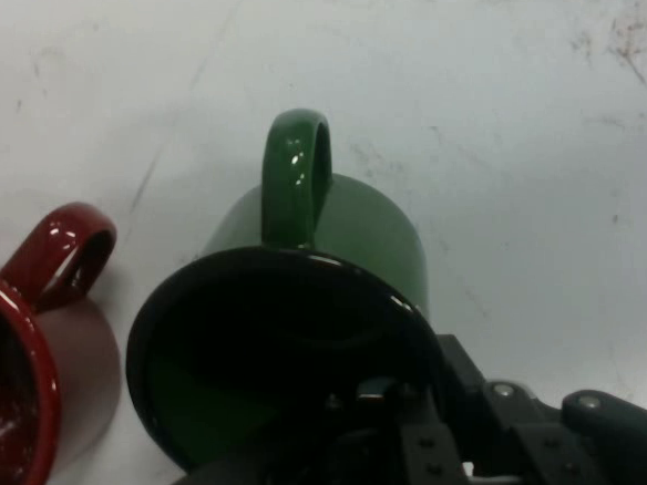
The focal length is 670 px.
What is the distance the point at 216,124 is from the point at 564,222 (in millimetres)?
152

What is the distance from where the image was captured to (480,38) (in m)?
0.286

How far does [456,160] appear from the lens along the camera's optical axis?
284mm

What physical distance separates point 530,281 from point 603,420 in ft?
0.497

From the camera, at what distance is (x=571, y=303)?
0.282m

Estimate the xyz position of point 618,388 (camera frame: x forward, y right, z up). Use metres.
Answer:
(0.281, 0.122, -0.061)

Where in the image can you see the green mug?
(293, 328)

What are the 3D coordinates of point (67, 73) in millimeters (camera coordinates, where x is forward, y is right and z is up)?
(283, -108, 71)

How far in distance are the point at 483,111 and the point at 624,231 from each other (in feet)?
0.254

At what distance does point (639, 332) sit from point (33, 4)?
288mm

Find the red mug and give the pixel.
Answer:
(16, 349)

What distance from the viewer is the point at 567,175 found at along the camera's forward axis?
11.20 inches

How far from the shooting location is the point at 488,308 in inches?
11.08

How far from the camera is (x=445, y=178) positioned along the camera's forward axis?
28.4 cm

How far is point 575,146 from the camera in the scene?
0.936ft

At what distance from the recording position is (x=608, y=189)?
0.934 feet
